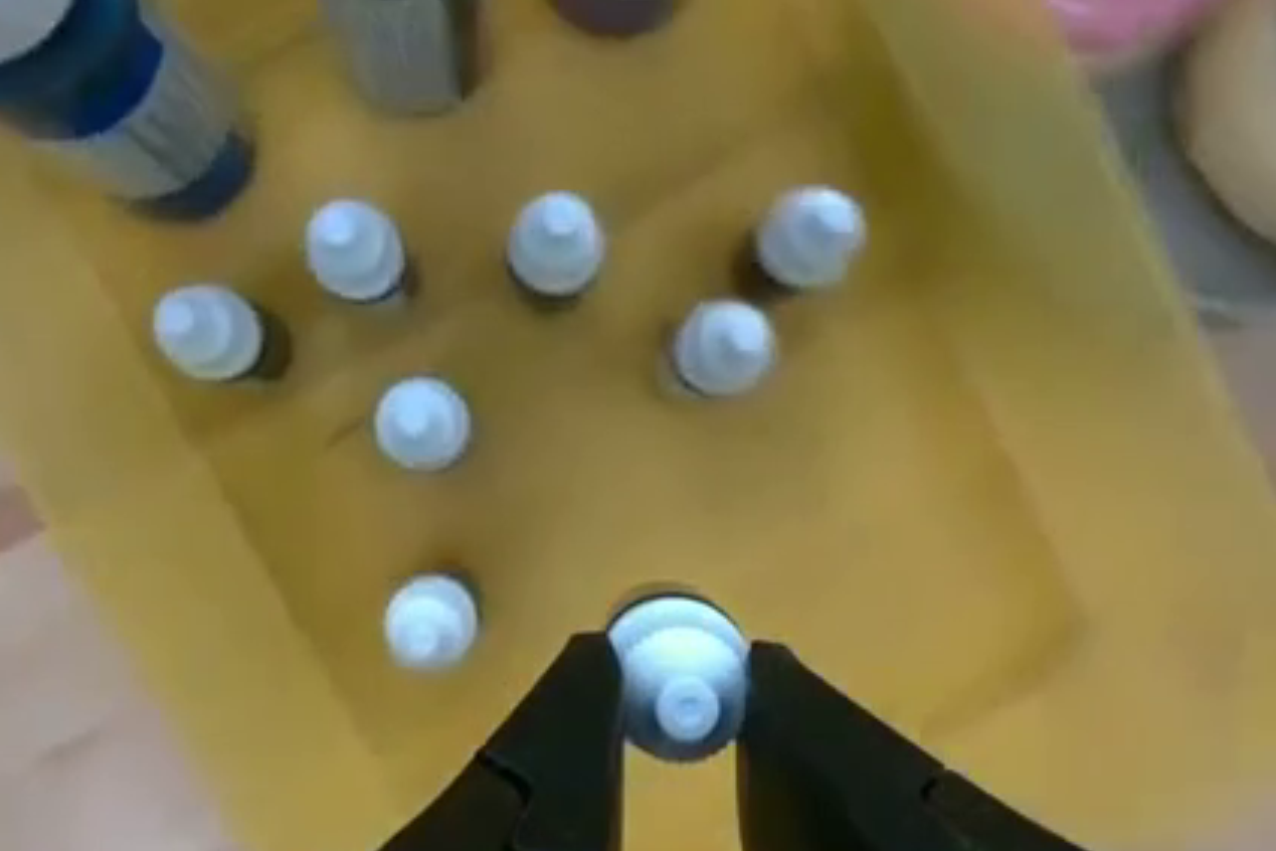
The small bottle @ [556, 245]: how wide in cm? Digits only. 1.8
what is distance of the small bottle @ [556, 245] to the camera
Measure in cm. Digits only. 17.7
Not the pixel distance, the real one: how far is the yellow tray @ [972, 514] from the small bottle @ [556, 245] in cm? Digits only. 12.2
